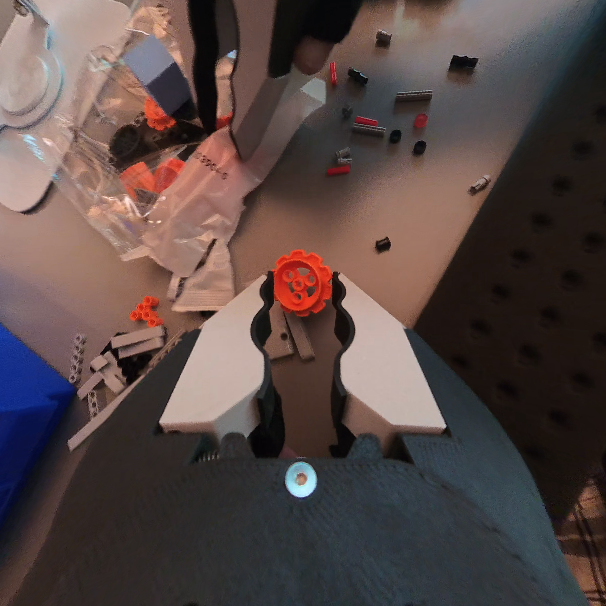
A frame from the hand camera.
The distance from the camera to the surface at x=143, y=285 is 20.9 cm.
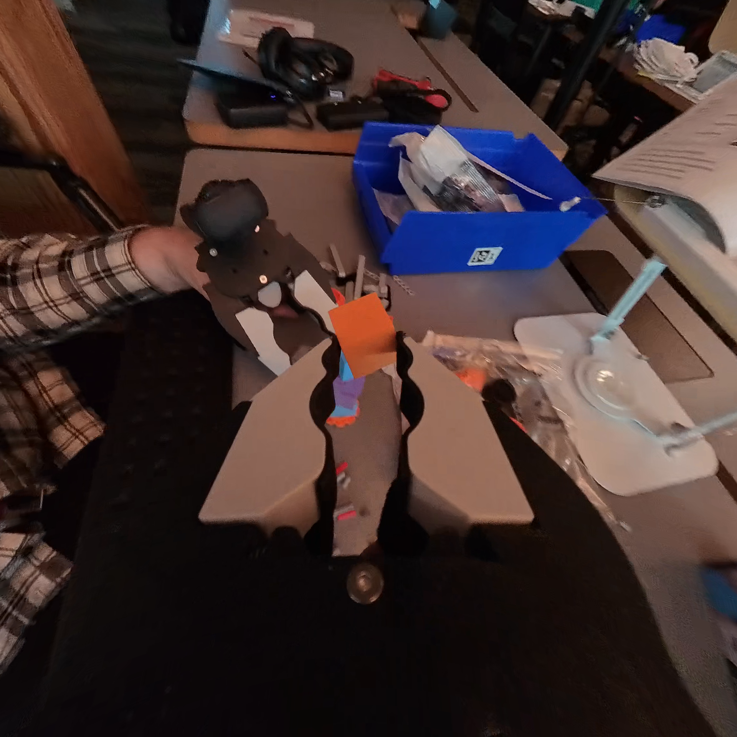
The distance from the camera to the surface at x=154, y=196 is 154.9 cm.
